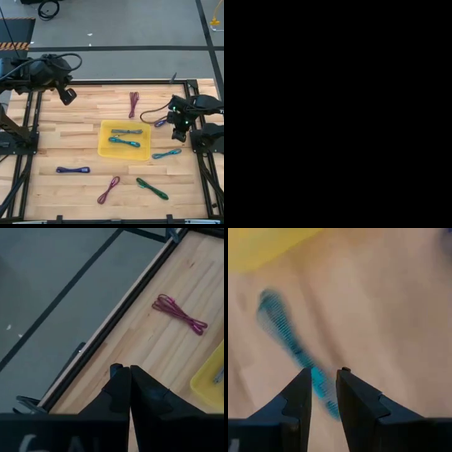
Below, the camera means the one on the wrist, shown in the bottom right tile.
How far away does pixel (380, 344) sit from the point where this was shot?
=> About 18.8 cm.
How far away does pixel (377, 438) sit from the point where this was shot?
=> About 6.6 cm.
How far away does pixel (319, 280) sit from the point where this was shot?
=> About 19.4 cm.
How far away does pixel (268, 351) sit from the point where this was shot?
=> About 22.9 cm.
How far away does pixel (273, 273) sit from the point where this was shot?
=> About 20.8 cm.
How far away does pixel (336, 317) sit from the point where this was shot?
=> About 19.6 cm.
